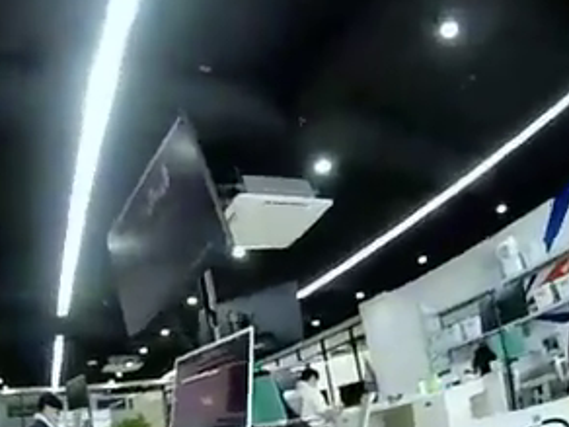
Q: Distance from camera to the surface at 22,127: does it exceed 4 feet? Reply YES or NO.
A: YES
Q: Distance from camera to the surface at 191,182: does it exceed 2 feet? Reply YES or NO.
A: YES
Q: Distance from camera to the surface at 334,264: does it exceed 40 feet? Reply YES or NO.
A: NO
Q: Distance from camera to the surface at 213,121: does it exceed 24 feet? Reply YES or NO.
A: NO
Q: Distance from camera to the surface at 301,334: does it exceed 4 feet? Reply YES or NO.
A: YES
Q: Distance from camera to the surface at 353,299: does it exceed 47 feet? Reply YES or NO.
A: NO
